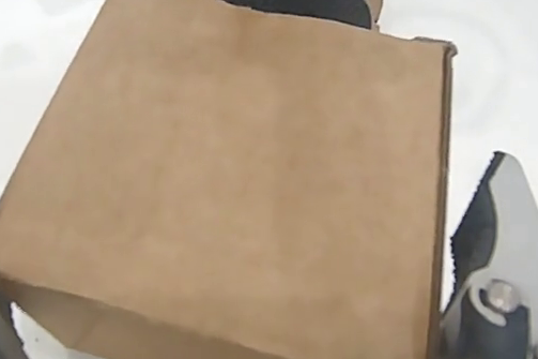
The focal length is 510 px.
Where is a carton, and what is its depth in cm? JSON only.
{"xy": [243, 189], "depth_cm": 10.3}
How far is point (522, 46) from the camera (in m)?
0.23
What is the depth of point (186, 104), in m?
0.11
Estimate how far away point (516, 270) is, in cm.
9.3
